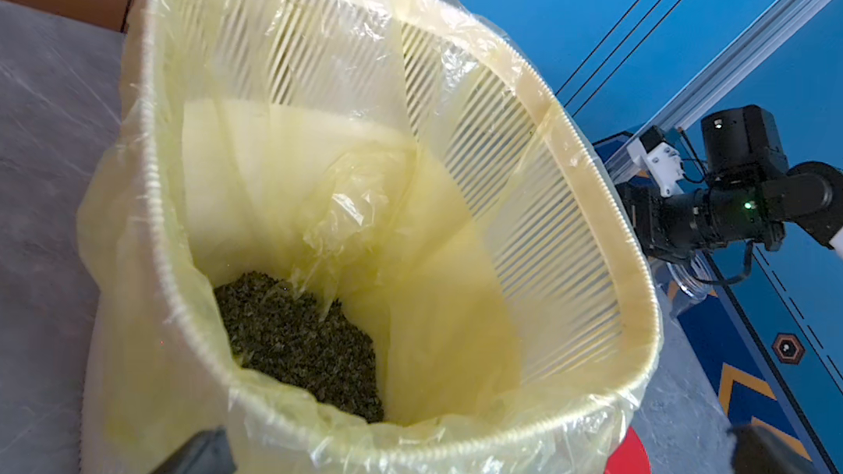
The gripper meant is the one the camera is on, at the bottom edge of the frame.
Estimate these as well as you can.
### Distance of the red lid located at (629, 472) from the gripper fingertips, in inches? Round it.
15 in.

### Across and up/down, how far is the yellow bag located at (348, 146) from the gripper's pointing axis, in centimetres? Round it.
Left: 10 cm, then down: 8 cm.

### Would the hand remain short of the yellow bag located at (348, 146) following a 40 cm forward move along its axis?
No.

